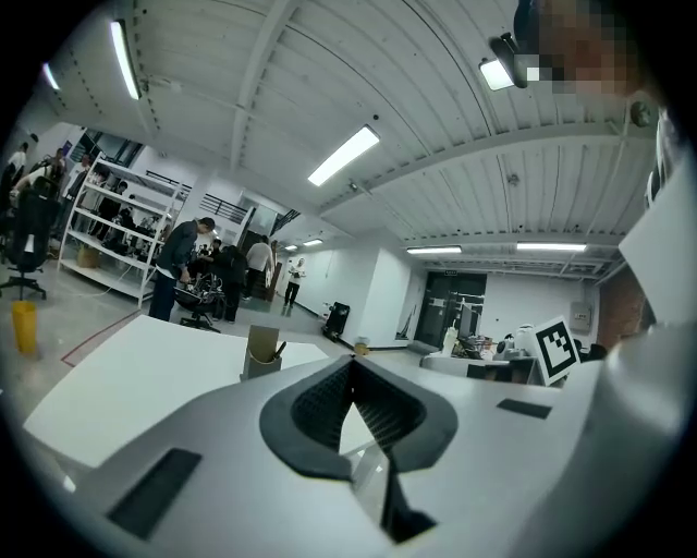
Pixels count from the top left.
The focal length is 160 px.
<question>Who's closer to the camera, point (x=363, y=241) or point (x=429, y=165)?</question>
<answer>point (x=429, y=165)</answer>
<question>How far off is point (x=468, y=328) from whoever took this picture in centimeters? Leave out the unit.</question>
<answer>176</answer>
<question>the depth at point (x=449, y=185) in centimeters? Leave out the unit.</question>
<answer>189</answer>
